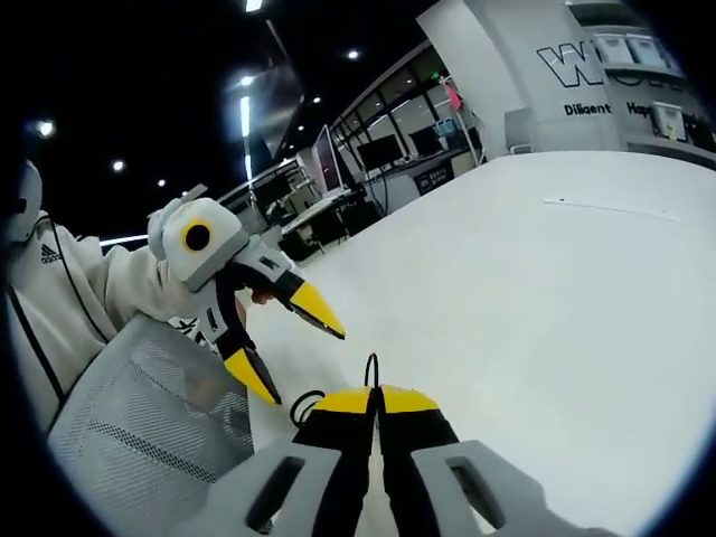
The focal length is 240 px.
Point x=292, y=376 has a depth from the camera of 257 mm.
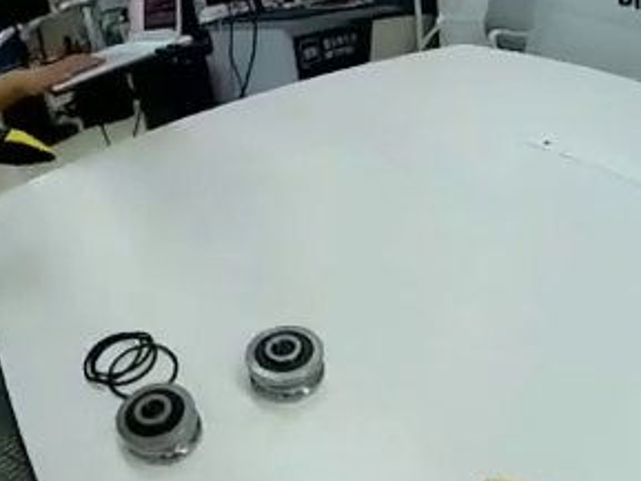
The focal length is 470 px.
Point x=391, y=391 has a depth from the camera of 237 mm.
